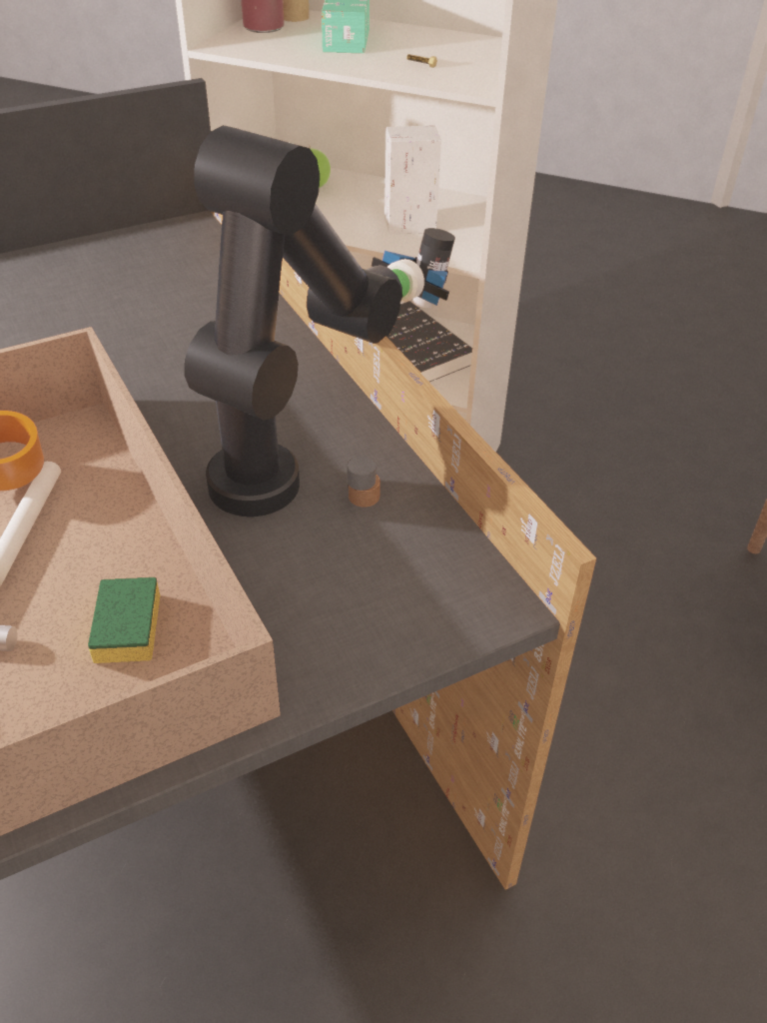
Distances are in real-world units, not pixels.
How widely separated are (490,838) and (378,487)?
25.17 inches

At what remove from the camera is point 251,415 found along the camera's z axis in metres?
1.07

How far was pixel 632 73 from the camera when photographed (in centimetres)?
310.1

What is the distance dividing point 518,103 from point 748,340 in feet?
4.46

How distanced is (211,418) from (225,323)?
30.1cm

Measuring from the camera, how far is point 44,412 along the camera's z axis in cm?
128.6

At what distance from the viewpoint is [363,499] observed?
3.835 ft

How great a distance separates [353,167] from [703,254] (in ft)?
4.93

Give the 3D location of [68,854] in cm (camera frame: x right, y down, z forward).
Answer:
(-50.5, 55.0, 150.8)

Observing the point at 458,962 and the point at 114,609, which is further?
the point at 458,962

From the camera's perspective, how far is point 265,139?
942 millimetres

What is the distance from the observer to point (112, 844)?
1.52 metres

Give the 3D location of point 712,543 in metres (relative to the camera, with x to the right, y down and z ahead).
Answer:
(0.716, 0.071, 2.046)

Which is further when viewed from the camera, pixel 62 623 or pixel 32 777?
pixel 62 623

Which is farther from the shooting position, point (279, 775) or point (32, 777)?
point (279, 775)

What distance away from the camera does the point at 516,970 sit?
1.39 metres

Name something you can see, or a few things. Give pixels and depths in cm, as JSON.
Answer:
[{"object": "bottle", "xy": [433, 256], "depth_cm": 137.9}]

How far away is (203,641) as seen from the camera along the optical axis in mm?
1015
